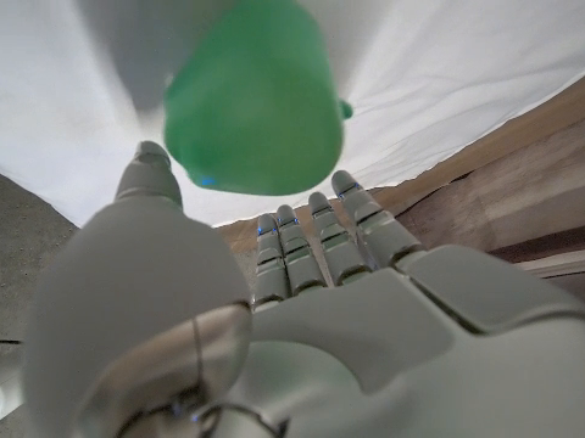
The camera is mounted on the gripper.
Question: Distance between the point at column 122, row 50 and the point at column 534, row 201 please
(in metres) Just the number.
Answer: 0.697

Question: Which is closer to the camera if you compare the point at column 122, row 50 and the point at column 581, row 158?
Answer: point at column 122, row 50

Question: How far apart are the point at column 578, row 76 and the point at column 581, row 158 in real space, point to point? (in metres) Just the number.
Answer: 0.291

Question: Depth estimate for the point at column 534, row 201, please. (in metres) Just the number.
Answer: 0.566

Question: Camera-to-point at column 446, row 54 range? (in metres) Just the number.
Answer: 0.188

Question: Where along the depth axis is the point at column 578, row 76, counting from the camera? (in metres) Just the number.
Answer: 0.294

